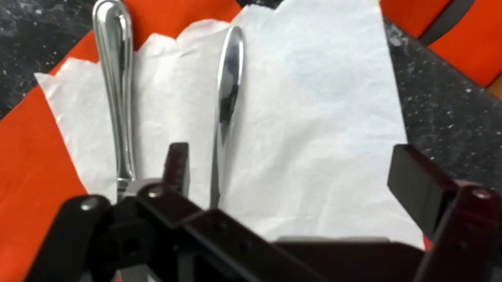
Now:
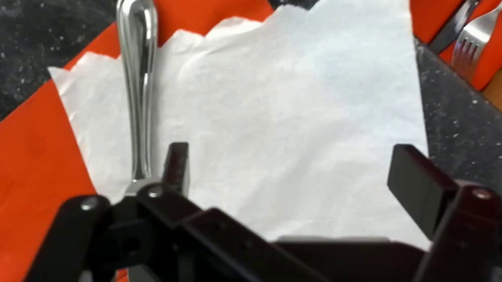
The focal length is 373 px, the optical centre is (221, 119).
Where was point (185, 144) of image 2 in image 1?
on the gripper
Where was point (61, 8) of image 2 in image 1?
[52, 25]
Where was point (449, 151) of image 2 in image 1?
[445, 142]
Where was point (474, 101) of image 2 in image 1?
[467, 90]
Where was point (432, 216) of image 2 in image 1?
on the gripper
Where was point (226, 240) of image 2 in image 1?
on the gripper
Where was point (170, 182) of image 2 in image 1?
on the gripper
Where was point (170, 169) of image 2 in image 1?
on the gripper
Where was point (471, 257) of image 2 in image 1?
on the gripper
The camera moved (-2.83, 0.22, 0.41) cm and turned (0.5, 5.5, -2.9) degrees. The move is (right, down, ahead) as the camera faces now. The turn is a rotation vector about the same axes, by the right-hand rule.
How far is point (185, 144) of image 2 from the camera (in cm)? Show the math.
Same point in image 1: it moves with the camera, so can't triangulate
Depth by eye ≈ 15.3 cm
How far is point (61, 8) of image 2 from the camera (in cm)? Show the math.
Same point in image 1: (52, 25)
Lens distortion: small
Without the rotation = (52, 25) rotated by (-0.5, -5.5, 2.9) degrees = (12, 14)
Parallax in x = 12 - 61 = -49 px
Pixels from centre = 12 - 221 = -209 px
Depth = (focal length · move right - pixels from centre · move ahead) / parallax = (373 · (-2.83) - (-209) · 0.41) / (-49) = (-1055.59 - (-85.69)) / (-49) = -969.9 / (-49) = 19.8 cm
